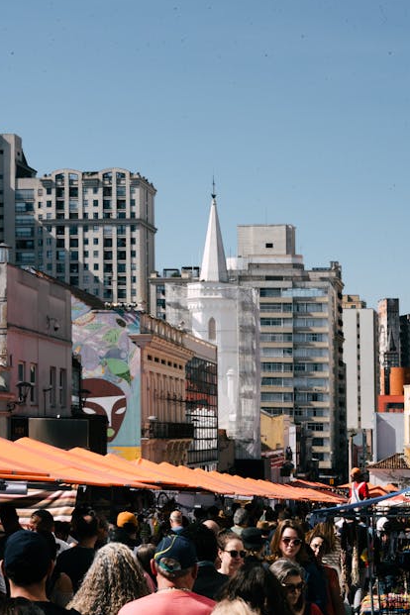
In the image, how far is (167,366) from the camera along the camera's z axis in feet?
224

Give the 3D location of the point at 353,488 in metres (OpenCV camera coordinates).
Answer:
(2.42, 2.96, 22.44)

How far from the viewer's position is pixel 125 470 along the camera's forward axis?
744 inches

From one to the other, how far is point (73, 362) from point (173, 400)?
74.5ft

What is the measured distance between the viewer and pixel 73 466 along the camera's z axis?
15947 mm

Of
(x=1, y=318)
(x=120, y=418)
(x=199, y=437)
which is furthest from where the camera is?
(x=199, y=437)

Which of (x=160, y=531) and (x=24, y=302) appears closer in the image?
(x=160, y=531)

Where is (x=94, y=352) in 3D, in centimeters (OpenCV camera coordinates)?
(-482, 195, 5981)

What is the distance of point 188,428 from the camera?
230 ft

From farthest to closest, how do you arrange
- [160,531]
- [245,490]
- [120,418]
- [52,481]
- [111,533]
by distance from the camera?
[120,418]
[245,490]
[160,531]
[52,481]
[111,533]

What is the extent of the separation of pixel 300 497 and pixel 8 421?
9090 millimetres

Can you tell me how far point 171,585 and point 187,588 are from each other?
0.08m

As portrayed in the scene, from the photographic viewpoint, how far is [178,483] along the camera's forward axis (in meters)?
19.3

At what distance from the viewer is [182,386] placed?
7407cm

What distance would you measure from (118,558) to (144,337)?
175ft

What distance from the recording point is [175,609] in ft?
21.0

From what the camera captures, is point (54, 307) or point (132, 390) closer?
point (54, 307)

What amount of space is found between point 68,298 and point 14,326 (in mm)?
6605

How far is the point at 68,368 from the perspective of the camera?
44090mm

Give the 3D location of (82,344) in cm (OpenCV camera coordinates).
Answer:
(-535, 160, 5989)

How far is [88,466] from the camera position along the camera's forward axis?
16.8m

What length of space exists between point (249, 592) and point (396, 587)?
8187 millimetres

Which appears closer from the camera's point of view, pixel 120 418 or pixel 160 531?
pixel 160 531
